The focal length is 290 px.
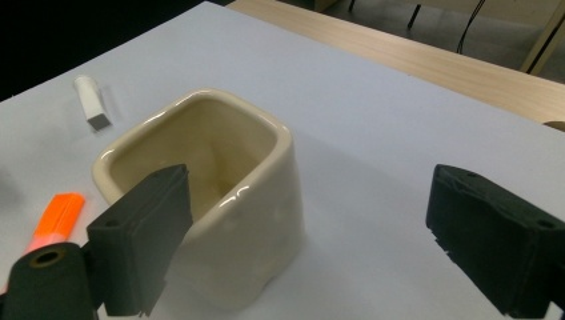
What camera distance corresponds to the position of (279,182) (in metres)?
0.135

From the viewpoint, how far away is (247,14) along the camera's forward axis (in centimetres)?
51.7

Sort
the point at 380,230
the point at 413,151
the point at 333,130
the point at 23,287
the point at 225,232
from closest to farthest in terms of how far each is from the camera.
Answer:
the point at 23,287 < the point at 225,232 < the point at 380,230 < the point at 413,151 < the point at 333,130

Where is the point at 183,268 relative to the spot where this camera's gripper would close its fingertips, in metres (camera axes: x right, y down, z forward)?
(-0.051, 0.040, 0.011)

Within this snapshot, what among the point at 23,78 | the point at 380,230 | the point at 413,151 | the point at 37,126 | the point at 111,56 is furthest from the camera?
the point at 23,78

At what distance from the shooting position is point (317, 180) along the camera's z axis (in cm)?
24.8

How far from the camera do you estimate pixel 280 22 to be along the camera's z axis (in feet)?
1.576

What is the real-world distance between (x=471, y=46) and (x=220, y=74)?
1522 millimetres

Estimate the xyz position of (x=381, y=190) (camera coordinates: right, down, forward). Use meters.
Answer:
(0.081, 0.025, 0.235)

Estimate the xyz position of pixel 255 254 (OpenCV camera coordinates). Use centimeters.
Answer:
(-1.4, 4.9, 15.1)

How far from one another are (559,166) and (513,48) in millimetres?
1525

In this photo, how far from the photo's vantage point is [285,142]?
13.4cm

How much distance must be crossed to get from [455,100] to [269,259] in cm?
24.6

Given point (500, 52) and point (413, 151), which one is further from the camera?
point (500, 52)

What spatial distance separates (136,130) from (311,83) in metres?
0.223

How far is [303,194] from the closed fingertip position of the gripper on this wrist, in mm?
131

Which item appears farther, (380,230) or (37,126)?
(37,126)

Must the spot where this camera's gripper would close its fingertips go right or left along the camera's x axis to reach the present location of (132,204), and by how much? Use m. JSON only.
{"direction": "left", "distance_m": 0.044}

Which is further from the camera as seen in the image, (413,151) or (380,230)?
(413,151)

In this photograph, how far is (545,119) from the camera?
0.288 m

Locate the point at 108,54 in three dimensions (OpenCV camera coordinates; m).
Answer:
(-0.266, -0.162, 0.442)

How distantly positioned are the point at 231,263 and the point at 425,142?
20.8 centimetres

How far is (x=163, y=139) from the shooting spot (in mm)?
166

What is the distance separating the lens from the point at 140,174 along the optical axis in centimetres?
16.4

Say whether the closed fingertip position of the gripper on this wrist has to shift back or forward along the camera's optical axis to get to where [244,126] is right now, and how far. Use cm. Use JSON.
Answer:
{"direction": "forward", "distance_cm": 5.2}

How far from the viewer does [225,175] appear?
0.706 ft

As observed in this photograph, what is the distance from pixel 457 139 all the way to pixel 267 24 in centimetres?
31.4
